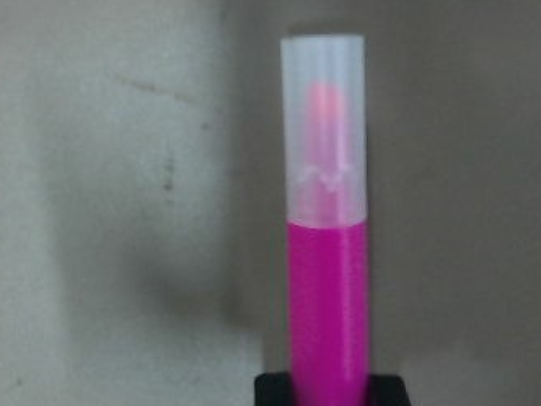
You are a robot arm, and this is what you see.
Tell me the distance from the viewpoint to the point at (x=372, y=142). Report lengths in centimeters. 16.5 cm
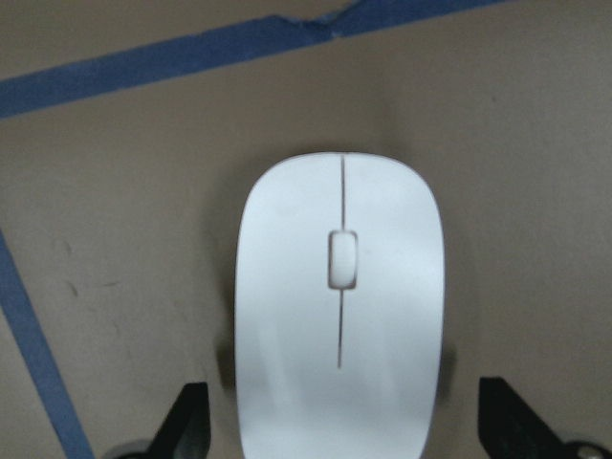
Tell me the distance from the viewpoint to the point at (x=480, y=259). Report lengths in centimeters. 14.1 cm
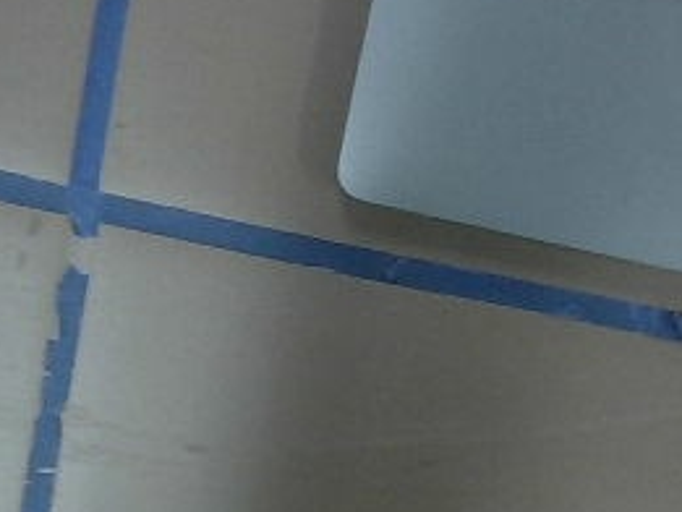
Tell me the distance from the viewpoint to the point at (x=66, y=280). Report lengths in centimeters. 40.5 cm
